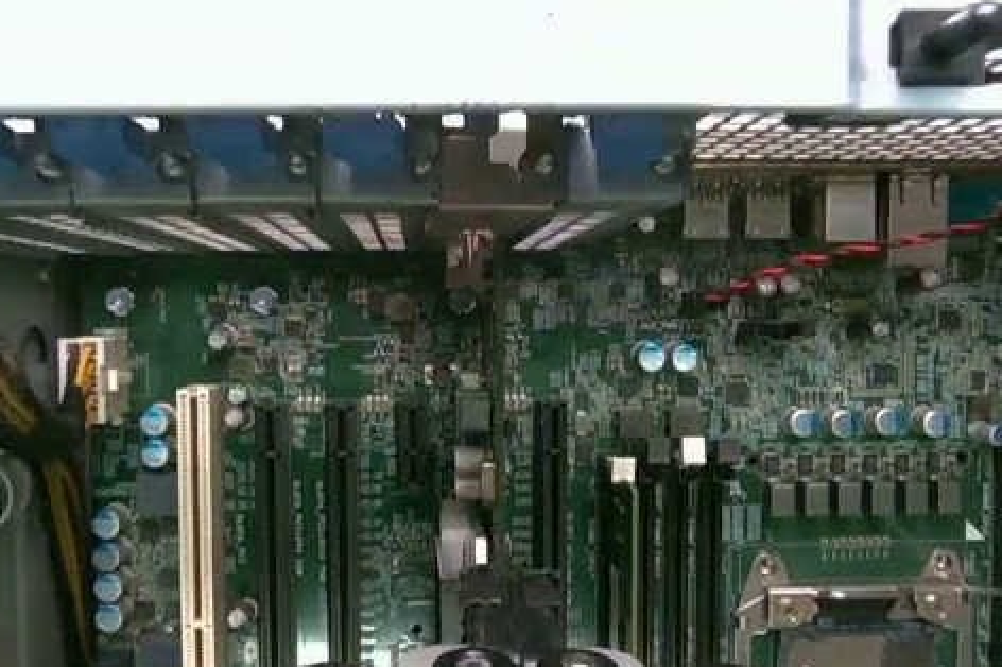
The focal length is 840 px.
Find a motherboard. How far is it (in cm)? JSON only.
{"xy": [710, 468], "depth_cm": 24.5}
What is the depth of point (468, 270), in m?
0.229
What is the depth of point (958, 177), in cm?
22.9
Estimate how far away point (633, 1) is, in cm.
9.8
